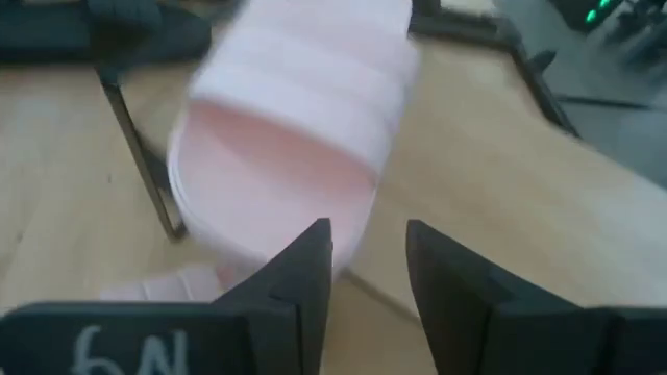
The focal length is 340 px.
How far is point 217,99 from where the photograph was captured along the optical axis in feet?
0.464

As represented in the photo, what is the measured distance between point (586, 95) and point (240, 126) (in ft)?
9.638

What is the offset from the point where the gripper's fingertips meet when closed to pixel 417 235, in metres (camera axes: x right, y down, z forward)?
(0.013, -0.004, -0.012)

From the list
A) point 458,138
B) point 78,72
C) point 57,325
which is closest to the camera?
point 57,325

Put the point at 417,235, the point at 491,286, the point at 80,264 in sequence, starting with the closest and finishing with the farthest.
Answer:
1. the point at 491,286
2. the point at 417,235
3. the point at 80,264

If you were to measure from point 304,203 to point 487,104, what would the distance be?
1.492 feet

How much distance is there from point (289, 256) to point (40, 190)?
0.304 metres

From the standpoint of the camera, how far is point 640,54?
2879mm

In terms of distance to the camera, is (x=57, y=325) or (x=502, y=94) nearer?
(x=57, y=325)

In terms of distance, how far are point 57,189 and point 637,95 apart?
3.527 meters

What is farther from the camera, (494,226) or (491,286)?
(494,226)

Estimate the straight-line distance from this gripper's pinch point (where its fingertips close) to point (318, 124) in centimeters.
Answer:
5.6

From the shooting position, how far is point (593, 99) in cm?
237.0

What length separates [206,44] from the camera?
0.396 metres

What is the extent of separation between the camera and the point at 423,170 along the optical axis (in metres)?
0.406

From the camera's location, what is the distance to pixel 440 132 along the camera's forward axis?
1.474ft

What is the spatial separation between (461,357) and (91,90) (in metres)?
0.406

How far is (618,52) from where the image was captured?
2.934 m

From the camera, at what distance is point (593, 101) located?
235.6 cm

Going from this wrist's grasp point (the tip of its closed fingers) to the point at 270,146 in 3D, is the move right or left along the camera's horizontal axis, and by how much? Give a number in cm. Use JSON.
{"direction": "left", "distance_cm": 3.9}

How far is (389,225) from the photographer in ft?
1.153

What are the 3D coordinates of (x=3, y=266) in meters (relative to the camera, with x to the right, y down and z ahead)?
(-0.239, 0.058, 0.241)

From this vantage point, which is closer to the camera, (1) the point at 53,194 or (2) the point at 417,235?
(2) the point at 417,235

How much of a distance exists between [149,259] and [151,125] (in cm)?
12.6

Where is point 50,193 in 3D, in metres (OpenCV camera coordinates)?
(-0.235, 0.006, 0.275)

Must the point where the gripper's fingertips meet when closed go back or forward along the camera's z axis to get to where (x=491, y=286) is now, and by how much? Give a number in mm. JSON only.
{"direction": "back", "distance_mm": 42}

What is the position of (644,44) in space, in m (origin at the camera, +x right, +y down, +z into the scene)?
(2.606, -1.193, 2.819)
